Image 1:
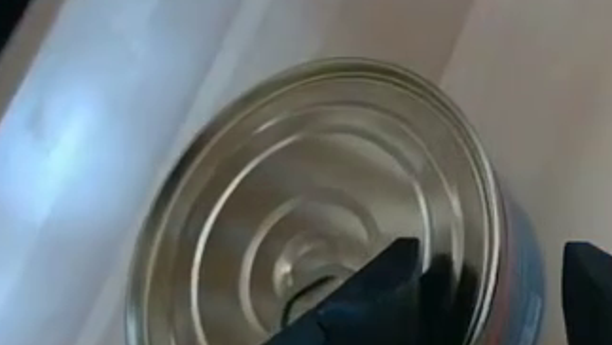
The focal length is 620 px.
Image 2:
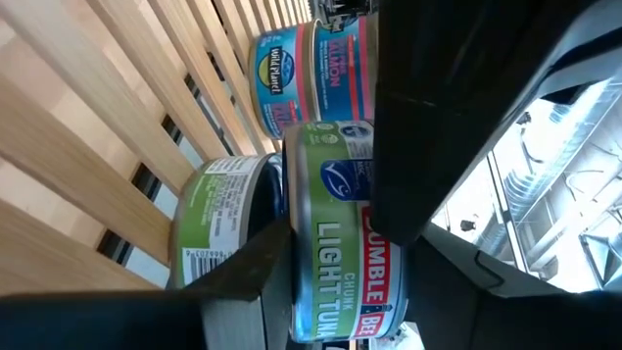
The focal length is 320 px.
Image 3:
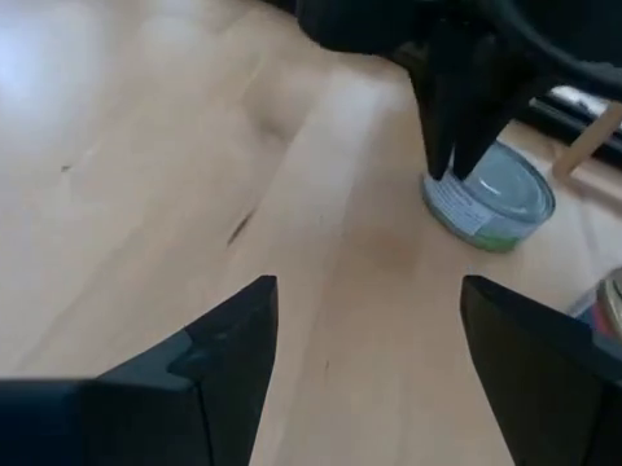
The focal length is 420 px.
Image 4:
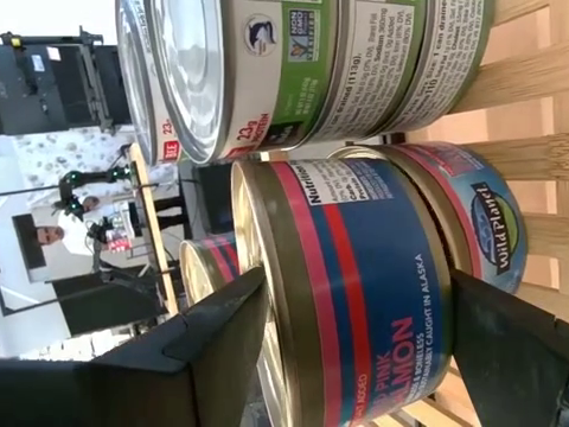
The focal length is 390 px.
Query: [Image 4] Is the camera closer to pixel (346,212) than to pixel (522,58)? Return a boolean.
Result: true
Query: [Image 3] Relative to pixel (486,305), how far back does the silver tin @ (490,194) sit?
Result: 16.6 cm
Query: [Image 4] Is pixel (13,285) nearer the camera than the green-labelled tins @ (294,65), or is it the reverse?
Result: the green-labelled tins @ (294,65)
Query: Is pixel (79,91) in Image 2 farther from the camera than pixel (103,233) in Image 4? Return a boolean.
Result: false
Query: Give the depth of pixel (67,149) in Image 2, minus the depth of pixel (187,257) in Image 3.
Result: -11.0 cm
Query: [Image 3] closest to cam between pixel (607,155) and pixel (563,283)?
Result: pixel (563,283)
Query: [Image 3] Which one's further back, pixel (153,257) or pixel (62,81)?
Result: pixel (62,81)
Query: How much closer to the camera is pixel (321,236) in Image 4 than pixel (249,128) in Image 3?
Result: 18.7 cm
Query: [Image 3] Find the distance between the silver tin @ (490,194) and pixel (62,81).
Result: 26.5 cm
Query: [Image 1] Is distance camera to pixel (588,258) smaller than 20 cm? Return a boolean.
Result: true
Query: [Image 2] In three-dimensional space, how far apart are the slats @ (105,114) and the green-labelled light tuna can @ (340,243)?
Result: 8.2 cm
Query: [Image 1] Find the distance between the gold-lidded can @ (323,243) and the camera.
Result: 12.3 cm
